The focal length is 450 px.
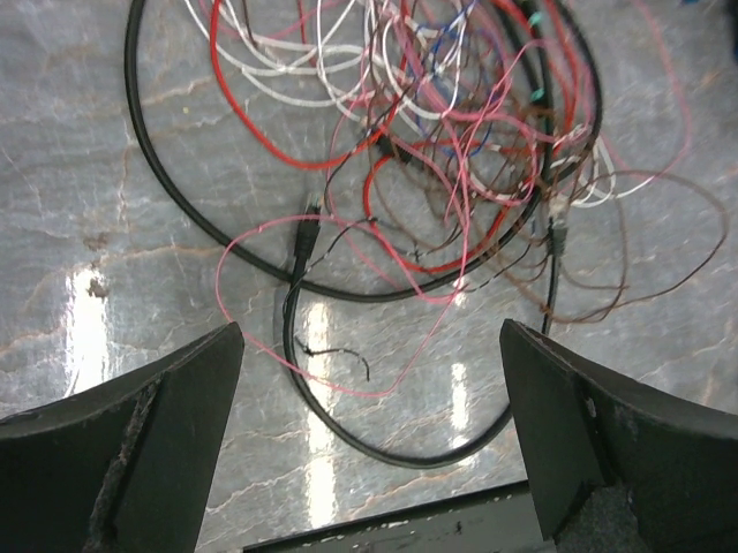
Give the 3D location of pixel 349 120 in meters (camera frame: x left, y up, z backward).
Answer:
(0.017, 0.106, -0.303)

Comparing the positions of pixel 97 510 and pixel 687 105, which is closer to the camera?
pixel 97 510

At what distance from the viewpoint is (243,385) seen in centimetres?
27.4

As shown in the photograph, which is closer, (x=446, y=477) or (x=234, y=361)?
(x=234, y=361)

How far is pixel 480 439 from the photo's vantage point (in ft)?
1.114

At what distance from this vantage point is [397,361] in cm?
31.5

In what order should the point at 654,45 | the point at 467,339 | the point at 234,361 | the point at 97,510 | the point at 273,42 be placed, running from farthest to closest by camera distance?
the point at 654,45
the point at 467,339
the point at 273,42
the point at 234,361
the point at 97,510

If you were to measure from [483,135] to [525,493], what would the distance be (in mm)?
284

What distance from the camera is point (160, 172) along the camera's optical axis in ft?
0.835

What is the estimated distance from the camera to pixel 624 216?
1.348 ft

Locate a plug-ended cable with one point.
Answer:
(306, 242)

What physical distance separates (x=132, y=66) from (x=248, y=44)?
69 mm

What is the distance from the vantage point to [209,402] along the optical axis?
11.9cm

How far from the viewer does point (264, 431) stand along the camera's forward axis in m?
0.278

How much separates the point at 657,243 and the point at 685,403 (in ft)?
1.350

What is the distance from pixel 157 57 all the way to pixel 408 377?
25.5 centimetres

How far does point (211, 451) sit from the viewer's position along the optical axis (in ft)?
0.396

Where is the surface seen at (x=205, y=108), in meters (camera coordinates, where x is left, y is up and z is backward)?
(0.102, 0.101, -0.269)
